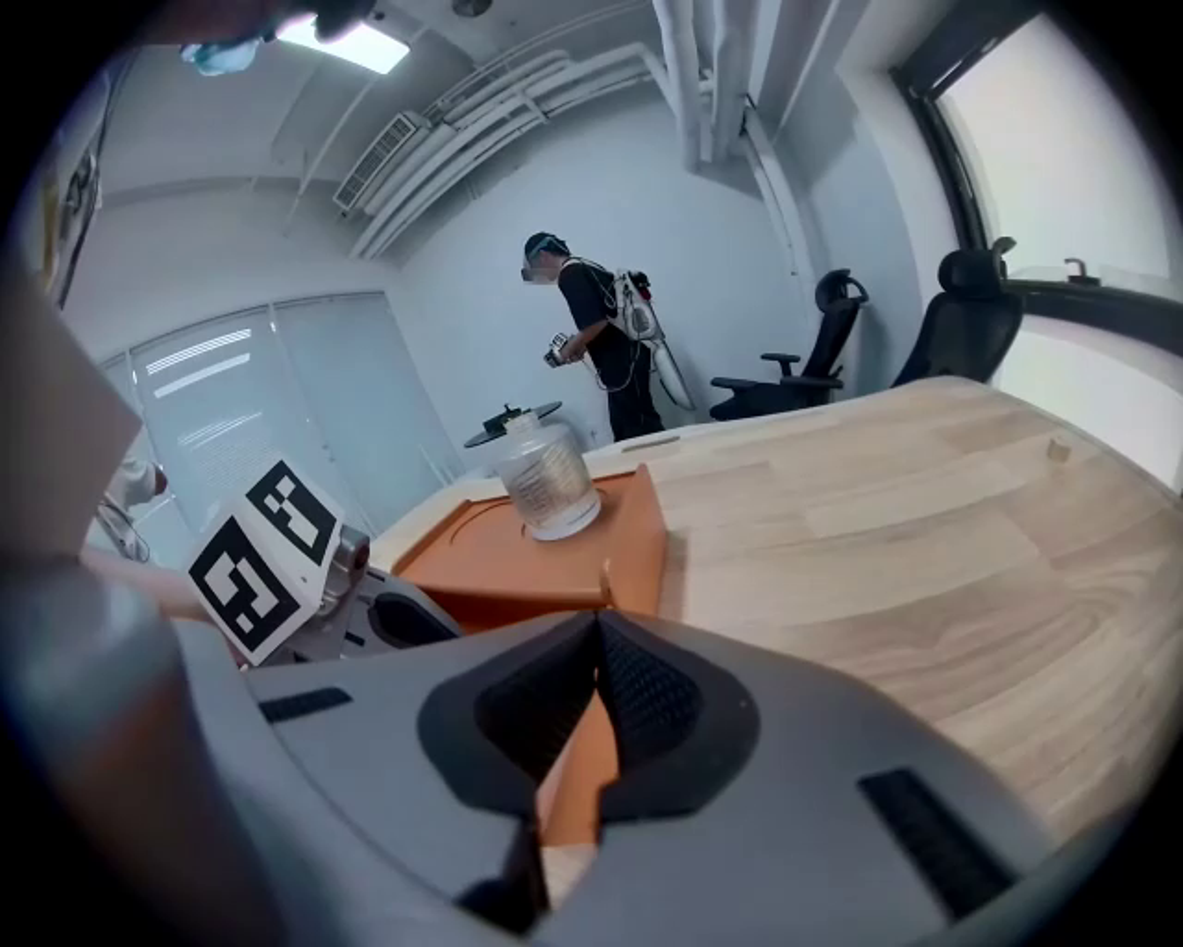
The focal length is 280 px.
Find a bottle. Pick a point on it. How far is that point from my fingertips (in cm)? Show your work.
Where the fingertips would meet: pixel (577, 604), depth ≈ 10.7 cm
Bottle: pixel (544, 474), depth ≈ 19.7 cm
Ahead = object depth - fingertip depth = 19.7 - 10.7 = 9.0 cm
Right of the fingertips ≈ -2.9 cm
Down from the fingertips ≈ -5.2 cm
Distance = √(ahead² + right² + down²) = √(9.0² + (-2.9)² + (-5.2)²) = 10.8 cm
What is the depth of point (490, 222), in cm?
165.8
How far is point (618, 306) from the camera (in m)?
1.182
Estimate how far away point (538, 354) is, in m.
2.036
